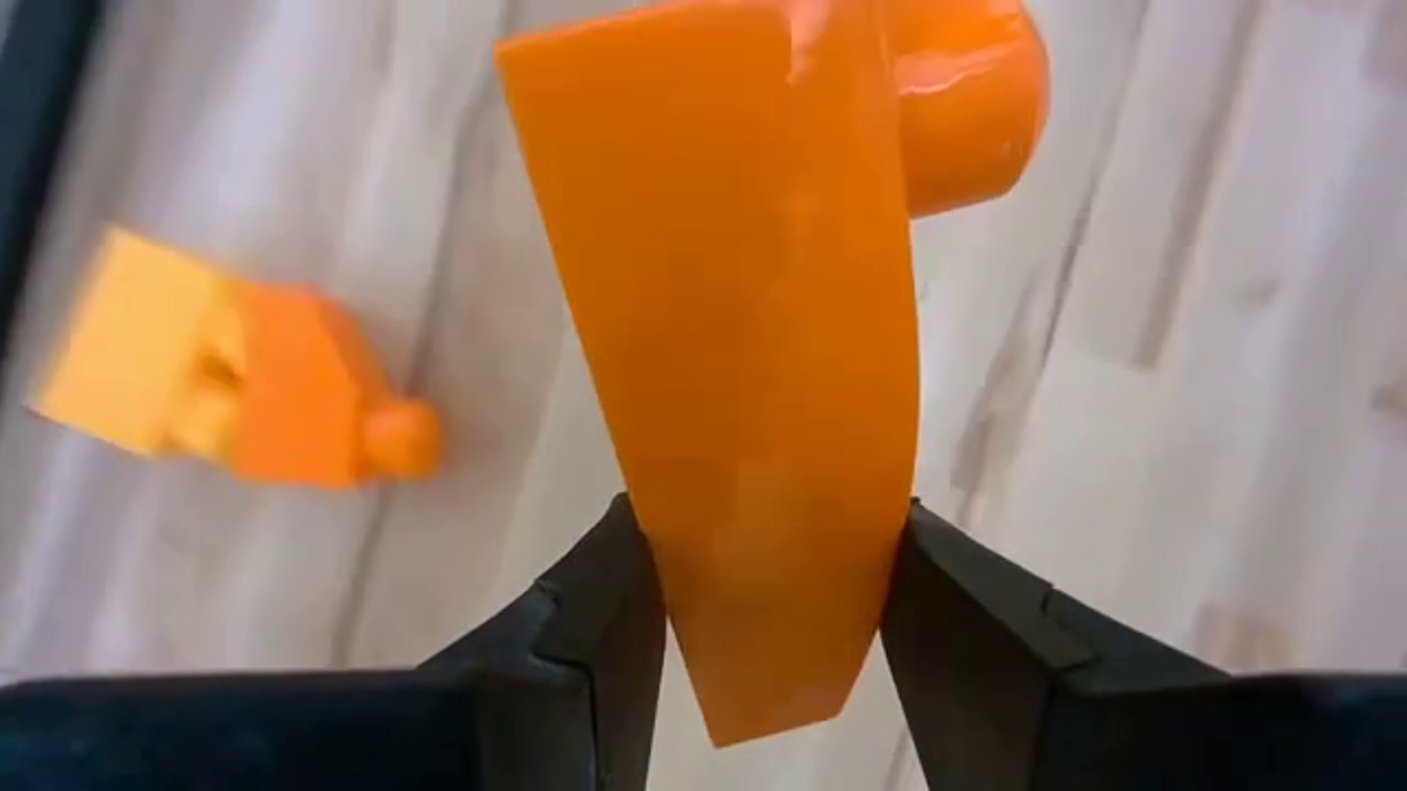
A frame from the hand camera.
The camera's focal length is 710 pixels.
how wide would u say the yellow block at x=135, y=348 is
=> roughly 1.6 inches
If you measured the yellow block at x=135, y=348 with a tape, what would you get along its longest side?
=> roughly 2.4 inches
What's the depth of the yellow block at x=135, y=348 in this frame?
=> roughly 8.7 inches
